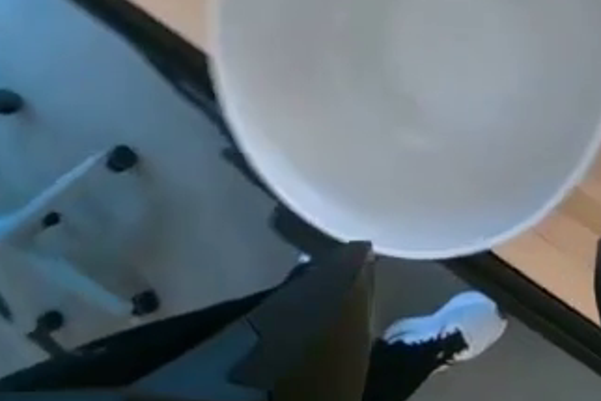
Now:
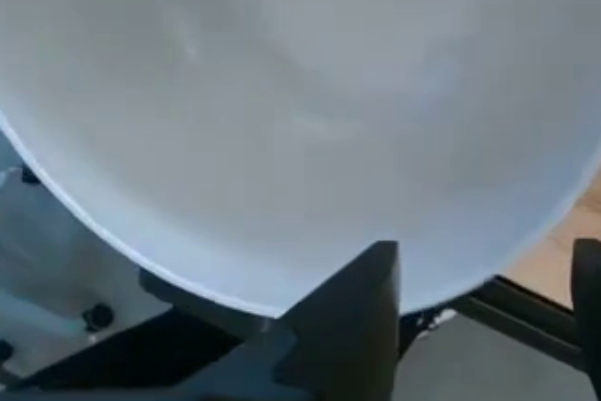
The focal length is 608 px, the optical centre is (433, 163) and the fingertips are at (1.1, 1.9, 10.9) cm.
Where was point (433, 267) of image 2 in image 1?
[441, 238]
